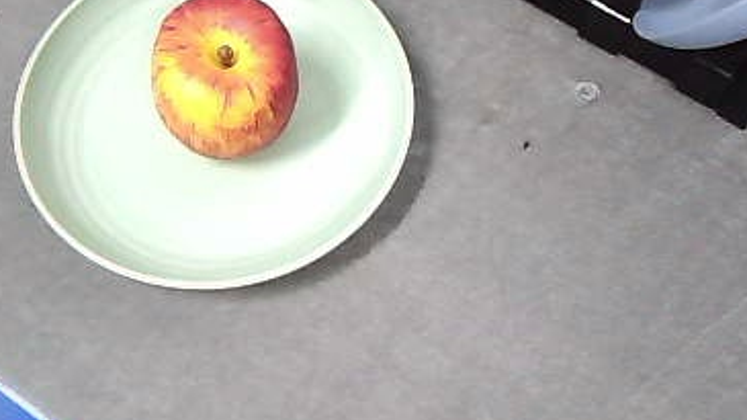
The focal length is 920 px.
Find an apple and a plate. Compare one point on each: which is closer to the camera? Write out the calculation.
Apple: pixel (224, 74), depth ≈ 41.6 cm
Plate: pixel (334, 169), depth ≈ 46.3 cm
Compare the depths: 41.6 < 46.3
Closer to the camera: apple
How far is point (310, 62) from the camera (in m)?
0.489
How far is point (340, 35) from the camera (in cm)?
48.5
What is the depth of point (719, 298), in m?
0.439
